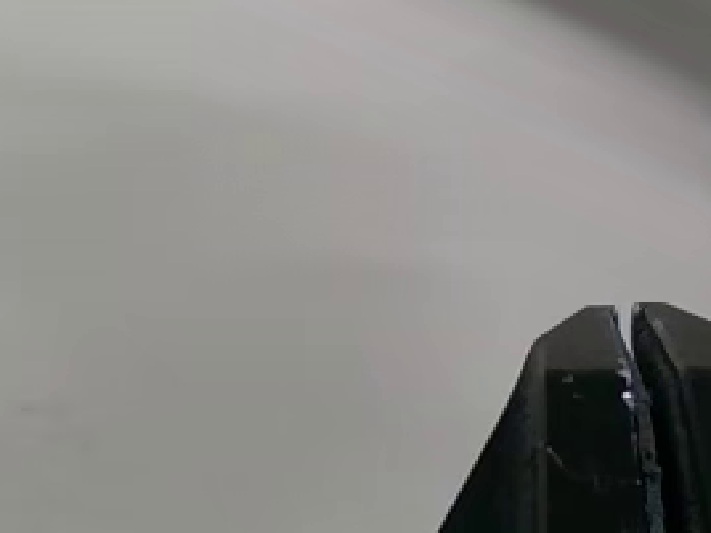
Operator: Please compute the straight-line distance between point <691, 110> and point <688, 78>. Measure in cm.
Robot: 1.3 cm
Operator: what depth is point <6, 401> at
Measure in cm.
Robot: 16.4 cm
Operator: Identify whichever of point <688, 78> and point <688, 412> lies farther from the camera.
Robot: point <688, 78>
